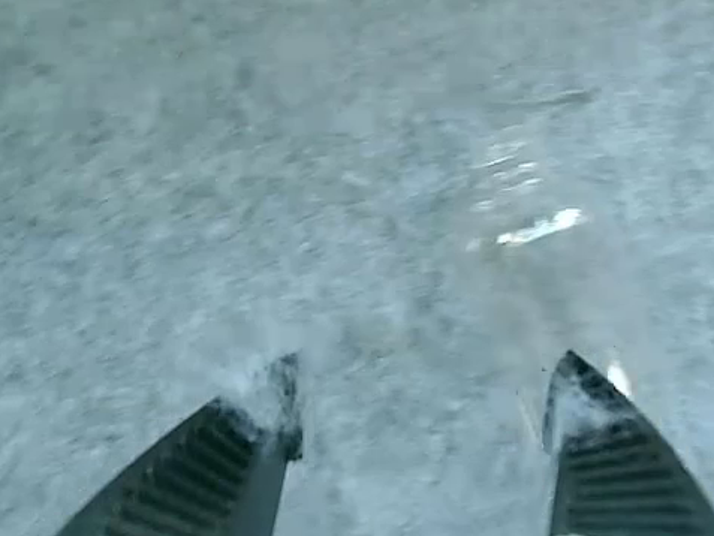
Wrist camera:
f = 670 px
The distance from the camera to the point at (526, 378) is 208 mm.
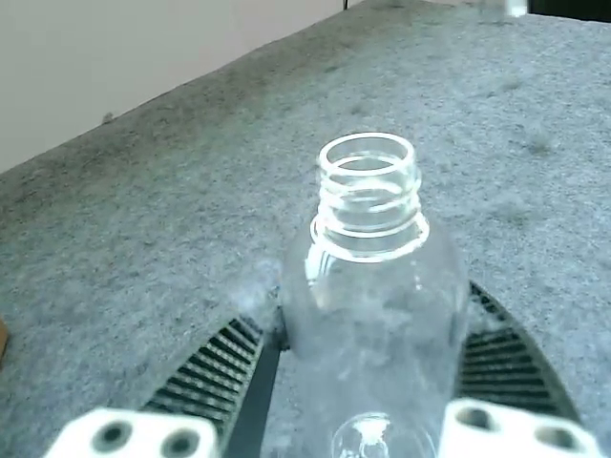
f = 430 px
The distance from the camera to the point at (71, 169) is 395 mm.
